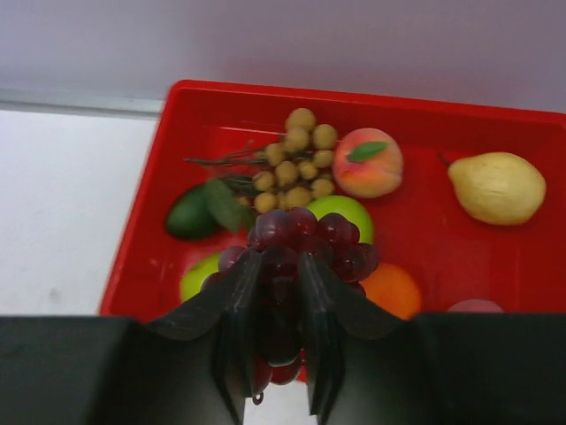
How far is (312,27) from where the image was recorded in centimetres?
33.1

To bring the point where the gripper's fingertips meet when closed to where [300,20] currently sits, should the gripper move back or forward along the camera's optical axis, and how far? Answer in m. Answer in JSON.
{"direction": "forward", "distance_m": 0.177}

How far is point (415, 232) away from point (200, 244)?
0.825ft

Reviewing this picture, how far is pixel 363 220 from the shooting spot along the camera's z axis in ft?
1.123

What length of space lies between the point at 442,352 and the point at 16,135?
656 mm

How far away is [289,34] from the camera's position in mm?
346

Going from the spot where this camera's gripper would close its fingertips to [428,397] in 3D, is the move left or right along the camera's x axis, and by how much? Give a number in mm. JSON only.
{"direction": "right", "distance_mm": 19}

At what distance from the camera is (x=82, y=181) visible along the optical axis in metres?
0.482

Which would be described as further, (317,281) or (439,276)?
(439,276)

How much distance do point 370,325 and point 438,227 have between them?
353 mm

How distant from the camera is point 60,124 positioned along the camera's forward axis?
0.516 meters

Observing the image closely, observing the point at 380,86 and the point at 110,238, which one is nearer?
the point at 380,86

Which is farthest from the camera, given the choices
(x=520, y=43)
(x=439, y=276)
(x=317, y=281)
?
(x=439, y=276)

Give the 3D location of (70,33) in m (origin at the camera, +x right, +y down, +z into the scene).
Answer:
(-0.242, -0.204, 0.394)

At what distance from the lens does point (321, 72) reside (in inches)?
15.54

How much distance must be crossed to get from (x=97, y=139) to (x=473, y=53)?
48.2 centimetres

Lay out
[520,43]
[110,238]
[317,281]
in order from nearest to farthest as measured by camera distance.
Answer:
[317,281], [520,43], [110,238]

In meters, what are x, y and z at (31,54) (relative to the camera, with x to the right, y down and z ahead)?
(-0.325, -0.204, 0.448)

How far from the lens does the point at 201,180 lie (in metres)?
0.445

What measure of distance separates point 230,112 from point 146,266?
208mm

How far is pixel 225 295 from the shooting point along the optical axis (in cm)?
9.3

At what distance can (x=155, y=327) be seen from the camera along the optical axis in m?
0.068

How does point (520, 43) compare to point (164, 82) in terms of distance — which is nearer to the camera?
point (520, 43)

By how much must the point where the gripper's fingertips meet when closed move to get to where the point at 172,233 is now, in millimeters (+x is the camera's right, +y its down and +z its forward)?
(-118, 6, 238)

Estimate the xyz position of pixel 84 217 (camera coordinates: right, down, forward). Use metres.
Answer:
(-0.266, 0.008, 0.467)

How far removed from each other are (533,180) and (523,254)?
0.087 meters

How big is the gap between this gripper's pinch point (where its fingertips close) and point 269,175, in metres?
0.236
